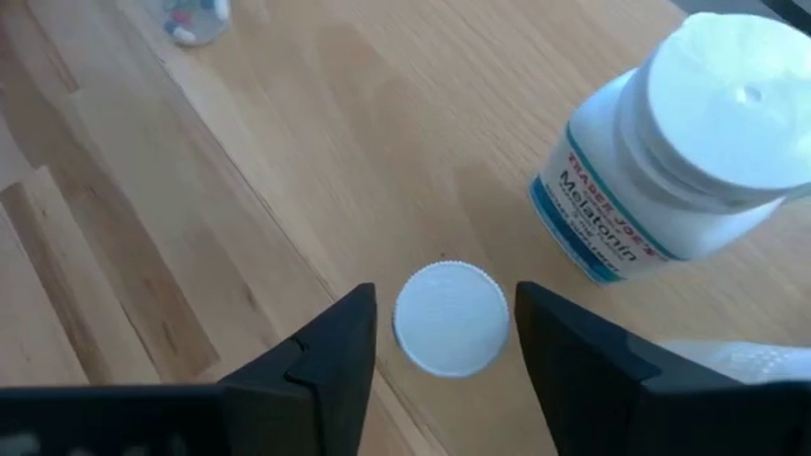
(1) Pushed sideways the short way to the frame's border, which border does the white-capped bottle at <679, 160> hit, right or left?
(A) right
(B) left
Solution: (A) right
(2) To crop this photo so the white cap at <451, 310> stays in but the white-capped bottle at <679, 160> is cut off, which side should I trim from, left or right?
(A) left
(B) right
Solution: (B) right
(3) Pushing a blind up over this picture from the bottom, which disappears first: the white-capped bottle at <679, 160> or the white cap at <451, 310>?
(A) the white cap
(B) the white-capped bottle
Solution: (A) the white cap
